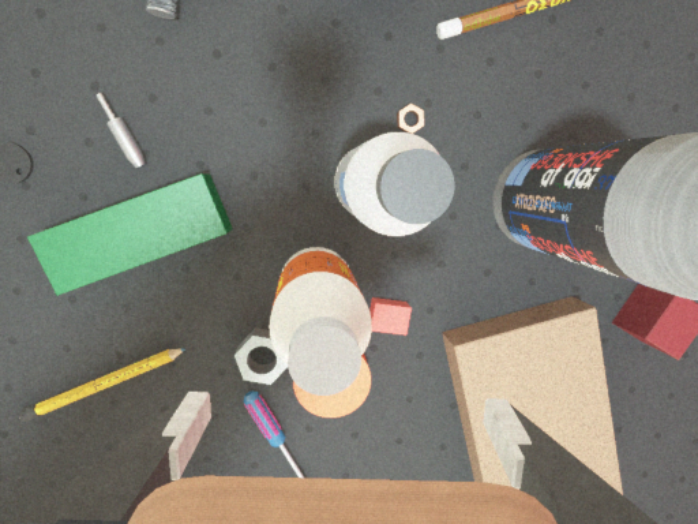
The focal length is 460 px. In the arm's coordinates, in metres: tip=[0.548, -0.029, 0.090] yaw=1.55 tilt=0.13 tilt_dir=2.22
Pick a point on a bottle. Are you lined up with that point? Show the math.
Bottle: at (318, 318)
Going straight down, the gripper lands at: (335, 344)
Error right in the image ≈ -0.007 m
Error up in the image ≈ 0.008 m
Image right, in the arm's axes = (cos(yaw), sin(yaw)) = (cos(1.55), sin(1.55)) = (0.021, 1.000)
Image up, in the arm's axes = (-sin(yaw), cos(yaw)) = (-1.000, 0.021)
Move = error right * image right + error up * image up = -0.007 * (0.021, 1.000) + 0.008 * (-1.000, 0.021) = (-0.008, -0.007) m
New position = tip + move = (0.548, -0.029) + (-0.008, -0.007) = (0.540, -0.036) m
Distance to move = sqrt((-0.008)^2 + (-0.007)^2) = 0.011 m
Lined up (within 0.02 m)? 0.011 < 0.02, so yes
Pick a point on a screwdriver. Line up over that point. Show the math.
Screwdriver: at (267, 425)
Going straight down, the gripper lands at: (335, 344)
Error right in the image ≈ -0.038 m
Error up in the image ≈ -0.108 m
Image right, in the arm's axes = (cos(yaw), sin(yaw)) = (cos(1.55), sin(1.55)) = (0.021, 1.000)
Image up, in the arm's axes = (-sin(yaw), cos(yaw)) = (-1.000, 0.021)
Move = error right * image right + error up * image up = -0.038 * (0.021, 1.000) + (-0.108) * (-1.000, 0.021) = (0.107, -0.040) m
New position = tip + move = (0.548, -0.029) + (0.107, -0.040) = (0.655, -0.069) m
Distance to move = sqrt(0.107^2 + (-0.040)^2) = 0.114 m
Lined up before the move (within 0.02 m)? 0.114 >= 0.02, so no
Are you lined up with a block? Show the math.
Block: at (390, 315)
Going straight down, the gripper lands at: (335, 344)
Error right in the image ≈ 0.047 m
Error up in the image ≈ -0.026 m (measured in the arm's xy plane; from this camera angle, the point appears above the landing spot)
Image right, in the arm's axes = (cos(yaw), sin(yaw)) = (cos(1.55), sin(1.55)) = (0.021, 1.000)
Image up, in the arm's axes = (-sin(yaw), cos(yaw)) = (-1.000, 0.021)
Move = error right * image right + error up * image up = 0.047 * (0.021, 1.000) + (-0.026) * (-1.000, 0.021) = (0.027, 0.046) m
New position = tip + move = (0.548, -0.029) + (0.027, 0.046) = (0.575, 0.017) m
Distance to move = sqrt(0.027^2 + 0.046^2) = 0.053 m
Lined up (within 0.02 m)? 0.053 >= 0.02, so no
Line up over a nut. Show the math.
Nut: at (255, 367)
Going straight down, the gripper lands at: (335, 344)
Error right in the image ≈ -0.046 m
Error up in the image ≈ -0.066 m
Image right, in the arm's axes = (cos(yaw), sin(yaw)) = (cos(1.55), sin(1.55)) = (0.021, 1.000)
Image up, in the arm's axes = (-sin(yaw), cos(yaw)) = (-1.000, 0.021)
Move = error right * image right + error up * image up = -0.046 * (0.021, 1.000) + (-0.066) * (-1.000, 0.021) = (0.065, -0.047) m
New position = tip + move = (0.548, -0.029) + (0.065, -0.047) = (0.613, -0.076) m
Distance to move = sqrt(0.065^2 + (-0.047)^2) = 0.080 m
Lined up before the move (within 0.02 m)? 0.080 >= 0.02, so no
